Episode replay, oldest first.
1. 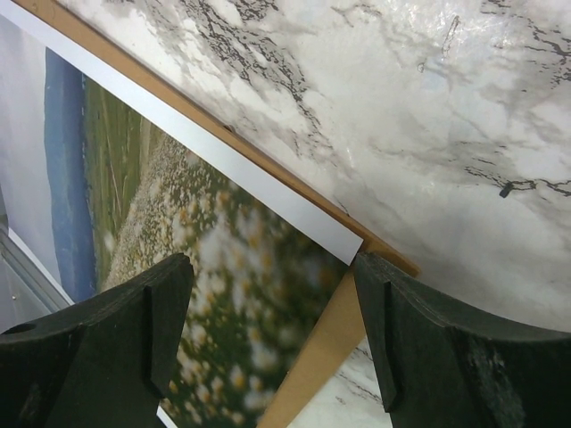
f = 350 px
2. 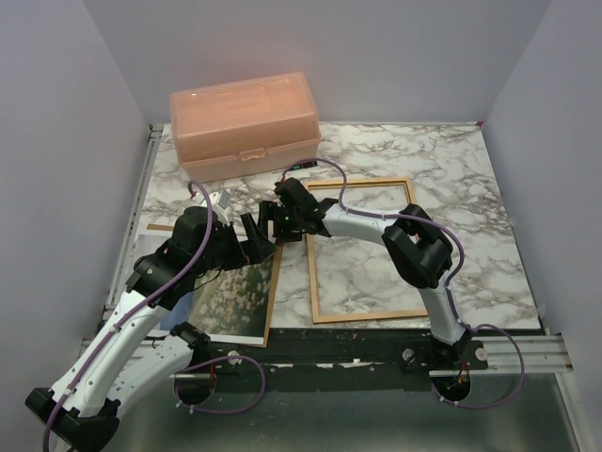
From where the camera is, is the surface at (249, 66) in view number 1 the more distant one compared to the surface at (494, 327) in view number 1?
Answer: Yes
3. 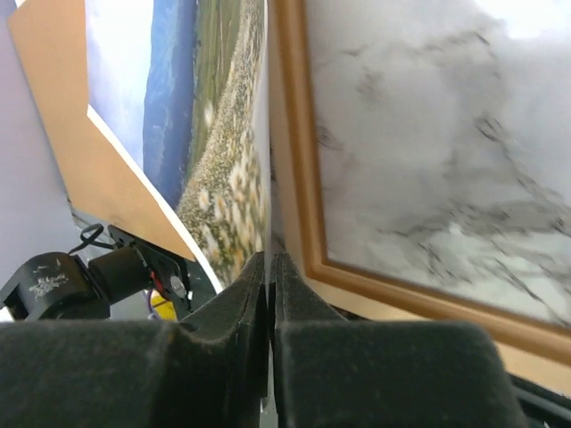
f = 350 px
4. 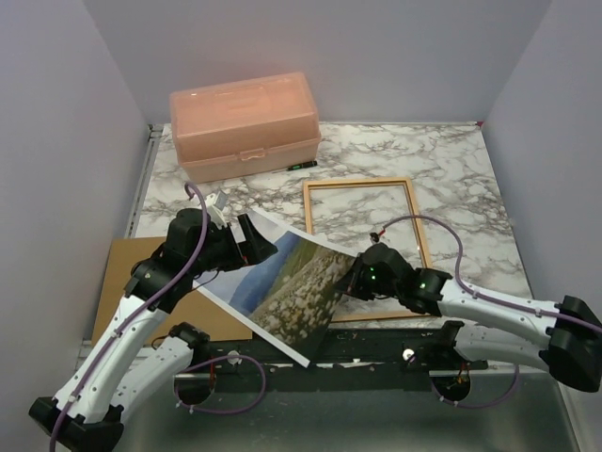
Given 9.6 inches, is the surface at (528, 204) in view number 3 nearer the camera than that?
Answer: Yes
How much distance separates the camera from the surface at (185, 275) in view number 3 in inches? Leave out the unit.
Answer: 15.9
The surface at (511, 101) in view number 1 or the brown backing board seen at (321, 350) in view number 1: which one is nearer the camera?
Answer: surface at (511, 101) in view number 1
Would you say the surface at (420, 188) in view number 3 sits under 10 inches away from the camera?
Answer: Yes
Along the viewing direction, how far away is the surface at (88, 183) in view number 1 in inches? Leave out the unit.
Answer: 10.9
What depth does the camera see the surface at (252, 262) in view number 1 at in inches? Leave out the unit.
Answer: 7.6
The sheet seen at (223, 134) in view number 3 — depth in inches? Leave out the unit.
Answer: 10.2
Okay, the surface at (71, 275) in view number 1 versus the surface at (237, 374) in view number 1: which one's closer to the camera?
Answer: surface at (237, 374) in view number 1
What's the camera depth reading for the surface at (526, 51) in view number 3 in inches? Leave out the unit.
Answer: 5.2
